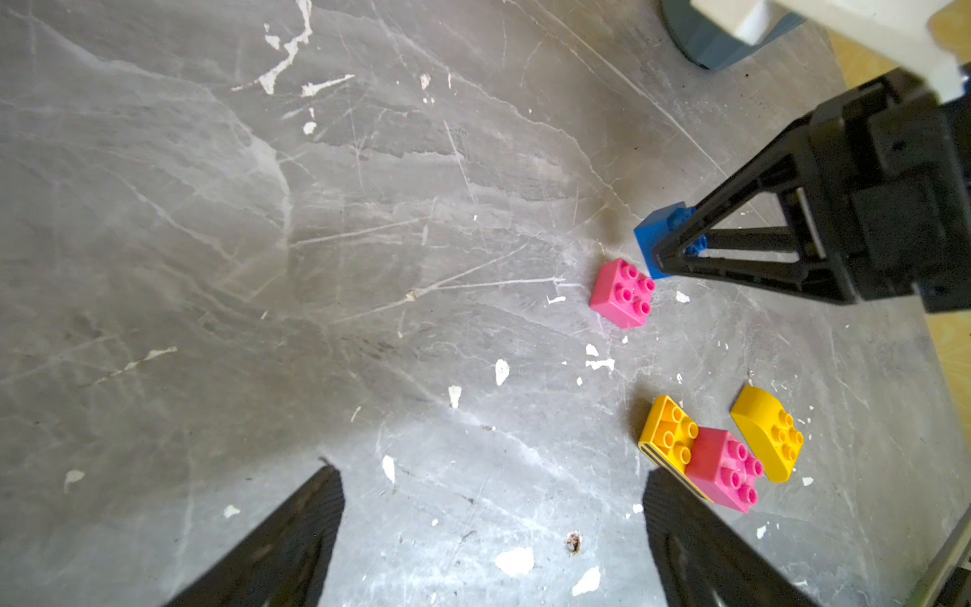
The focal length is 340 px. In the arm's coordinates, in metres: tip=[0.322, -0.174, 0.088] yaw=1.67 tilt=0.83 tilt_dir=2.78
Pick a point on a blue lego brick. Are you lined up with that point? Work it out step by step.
Blue lego brick: at (665, 220)
Where the gripper would land, going straight down: (418, 445)
Gap right in the picture ≈ 0.127 m
Gap up in the picture ≈ 0.113 m
Picture right, in the arm's axes = (cos(yaw), sin(yaw)) = (cos(1.67), sin(1.67)) = (-0.099, 0.995)
Picture up, in the arm's axes = (-sin(yaw), cos(yaw)) = (-0.995, -0.099)
Move = gap right × picture right + gap up × picture up = 0.127 × (-0.099, 0.995) + 0.113 × (-0.995, -0.099) = (-0.125, 0.115) m
Goal = tip + move = (0.322, -0.174) + (-0.125, 0.115) = (0.197, -0.059) m
Distance to move = √((-0.125)² + 0.115²) = 0.170 m
Lined up (within 0.02 m)? 0.170 ≥ 0.02, so no
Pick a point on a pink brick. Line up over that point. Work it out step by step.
Pink brick: at (625, 289)
Where the gripper would land, going straight down: (418, 445)
Gap right in the picture ≈ 0.119 m
Gap up in the picture ≈ 0.080 m
Picture right, in the arm's axes = (cos(yaw), sin(yaw)) = (cos(1.67), sin(1.67)) = (-0.099, 0.995)
Picture up, in the arm's axes = (-sin(yaw), cos(yaw)) = (-0.995, -0.099)
Move = gap right × picture right + gap up × picture up = 0.119 × (-0.099, 0.995) + 0.080 × (-0.995, -0.099) = (-0.091, 0.110) m
Goal = tip + move = (0.322, -0.174) + (-0.091, 0.110) = (0.231, -0.064) m
Distance to move = √((-0.091)² + 0.110²) = 0.143 m
Lined up before moving (within 0.02 m)? 0.143 ≥ 0.02, so no
